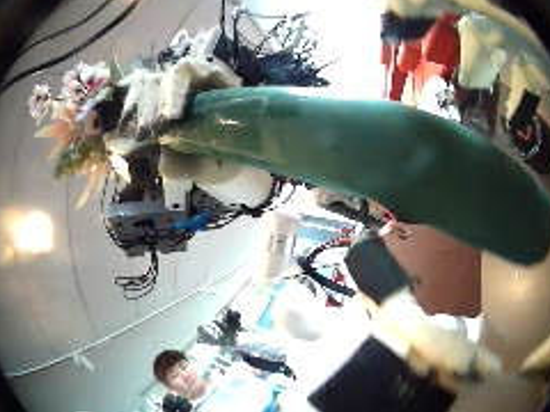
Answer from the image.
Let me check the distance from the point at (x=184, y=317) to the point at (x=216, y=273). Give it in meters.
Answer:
0.856 meters.
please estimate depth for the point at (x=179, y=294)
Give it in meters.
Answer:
1.899 meters.
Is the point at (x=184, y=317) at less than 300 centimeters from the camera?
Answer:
Yes.
